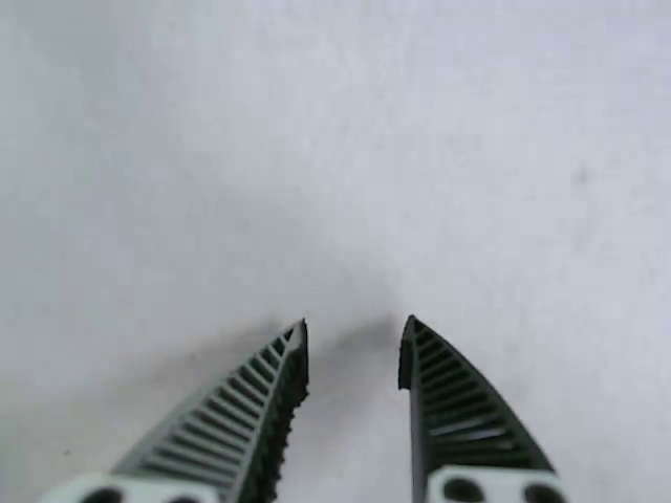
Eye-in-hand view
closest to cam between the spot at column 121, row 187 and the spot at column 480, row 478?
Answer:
the spot at column 480, row 478
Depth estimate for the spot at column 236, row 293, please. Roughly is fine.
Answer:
0.13 m
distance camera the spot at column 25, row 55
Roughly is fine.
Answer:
0.13 m
